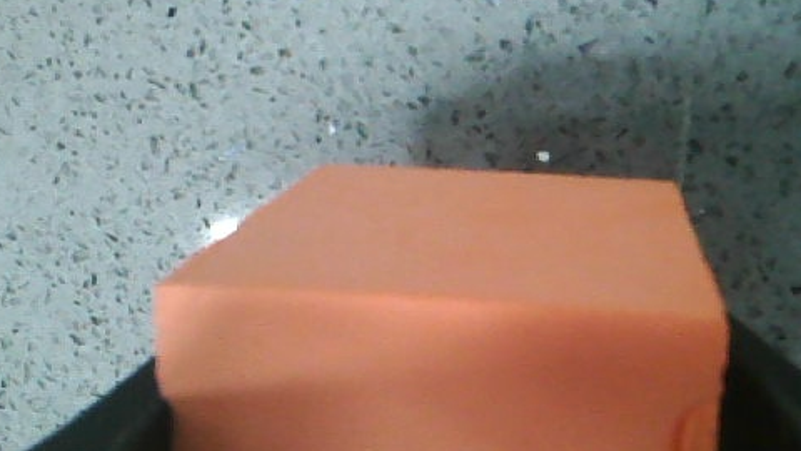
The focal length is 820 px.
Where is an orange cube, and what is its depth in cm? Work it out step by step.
Pixel: (423, 364)
Edge pixels: (157, 364), (723, 364)
Span in pixels = 723 - 157 = 566 px
True span ≈ 5.8 cm
Depth = focal length · true span / span in pixels = 820 · 5.8 / 566 = 8.4 cm
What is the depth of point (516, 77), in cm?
16.3
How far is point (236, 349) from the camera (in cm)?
8.4
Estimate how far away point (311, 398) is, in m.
0.083
